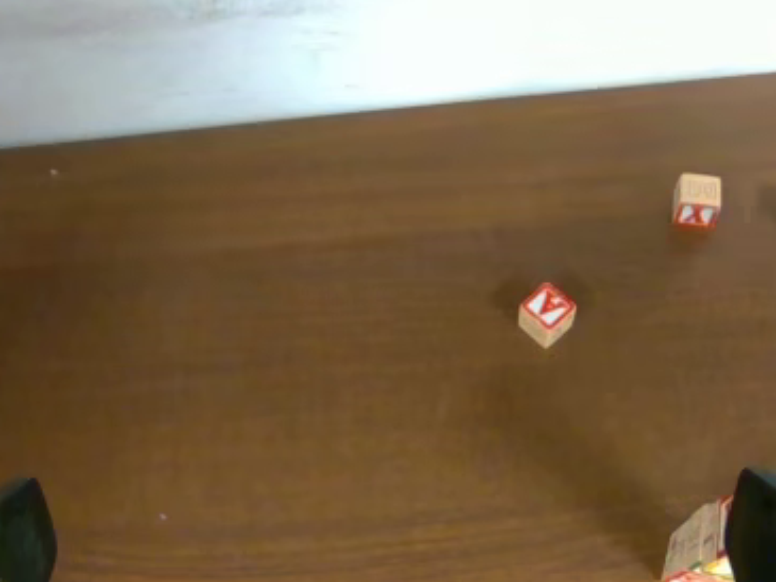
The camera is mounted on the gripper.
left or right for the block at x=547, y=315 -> right
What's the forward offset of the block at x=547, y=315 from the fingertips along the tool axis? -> 36.6 cm
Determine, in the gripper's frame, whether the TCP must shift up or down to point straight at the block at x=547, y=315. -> down
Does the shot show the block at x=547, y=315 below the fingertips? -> no
